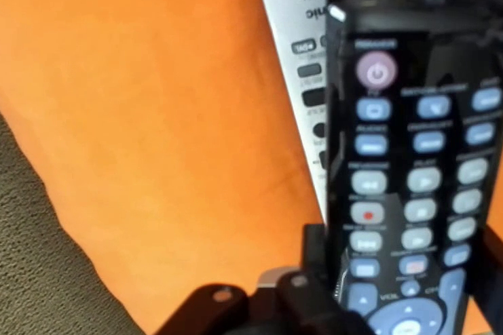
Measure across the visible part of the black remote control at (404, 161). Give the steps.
Actual span ≈ 4.6 cm
Edge pixels: (328, 161), (498, 161)
Span in the image = 498 - 328 = 170 px
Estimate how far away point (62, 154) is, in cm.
21.0
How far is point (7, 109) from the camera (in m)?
0.204
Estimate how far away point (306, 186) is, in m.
0.216
